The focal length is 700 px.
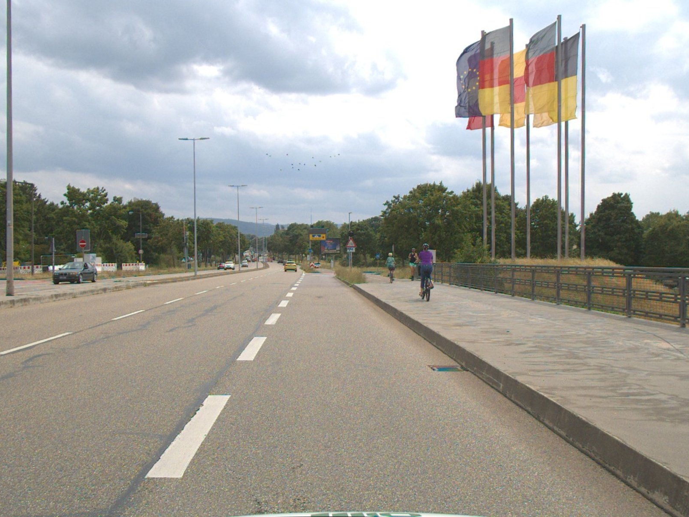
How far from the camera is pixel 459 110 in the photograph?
196 ft

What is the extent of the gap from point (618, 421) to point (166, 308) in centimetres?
1573

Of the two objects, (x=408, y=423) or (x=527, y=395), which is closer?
(x=408, y=423)

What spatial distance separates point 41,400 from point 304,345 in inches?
221

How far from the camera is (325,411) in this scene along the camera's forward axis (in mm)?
7129

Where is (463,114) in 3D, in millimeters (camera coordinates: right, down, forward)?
(10217, -11783, 59911)

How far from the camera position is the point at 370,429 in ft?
21.3

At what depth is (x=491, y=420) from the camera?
6.87m

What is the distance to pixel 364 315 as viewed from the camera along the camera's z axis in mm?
18931

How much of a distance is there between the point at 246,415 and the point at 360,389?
184 cm

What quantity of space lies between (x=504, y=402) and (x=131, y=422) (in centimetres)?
400

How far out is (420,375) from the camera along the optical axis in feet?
31.1

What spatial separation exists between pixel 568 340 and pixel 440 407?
4.61m

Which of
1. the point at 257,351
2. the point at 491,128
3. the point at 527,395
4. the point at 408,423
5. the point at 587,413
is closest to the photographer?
the point at 587,413

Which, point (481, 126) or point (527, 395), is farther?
point (481, 126)

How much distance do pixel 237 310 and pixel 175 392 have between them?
11.6 m

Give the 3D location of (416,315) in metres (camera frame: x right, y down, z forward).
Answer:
(1.69, 1.28, 16.42)

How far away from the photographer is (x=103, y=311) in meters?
18.7

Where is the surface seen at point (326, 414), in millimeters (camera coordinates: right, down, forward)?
(-181, 1498, 6999)

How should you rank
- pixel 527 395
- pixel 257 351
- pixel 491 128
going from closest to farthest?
1. pixel 527 395
2. pixel 257 351
3. pixel 491 128

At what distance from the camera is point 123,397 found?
765 centimetres

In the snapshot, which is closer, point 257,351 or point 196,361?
point 196,361

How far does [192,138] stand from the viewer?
53598 mm
